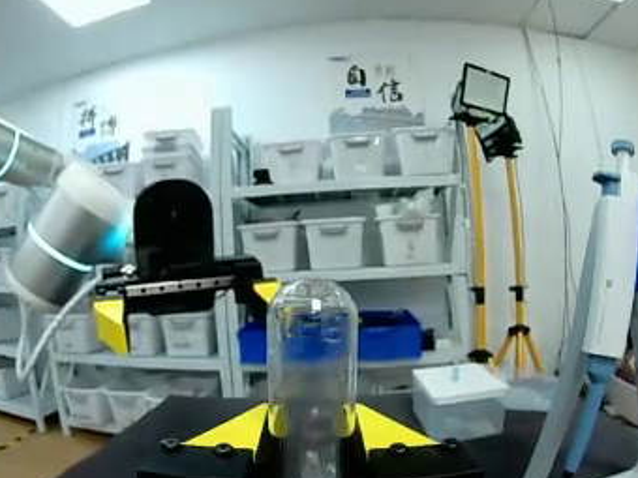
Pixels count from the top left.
Question: Say which is nearer to the lens: pixel (605, 55) or pixel (134, 467).
Answer: pixel (134, 467)

Question: Say which is nearer to the lens: pixel (152, 340) or pixel (100, 128).
Answer: pixel (152, 340)

Question: Could you work out the distance between pixel (513, 17) and pixel (152, 340) in metres? Leave out the unit.
Answer: 3.09

